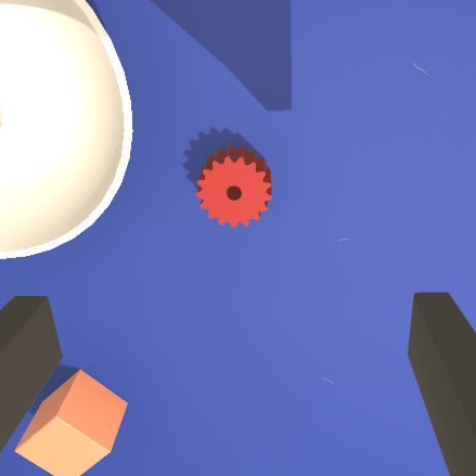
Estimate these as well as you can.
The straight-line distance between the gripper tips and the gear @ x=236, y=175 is 86 millimeters.
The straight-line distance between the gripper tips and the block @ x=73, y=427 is 156 millimeters.
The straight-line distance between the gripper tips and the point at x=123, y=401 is 176 millimeters.
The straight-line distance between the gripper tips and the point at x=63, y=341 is 165 millimeters.
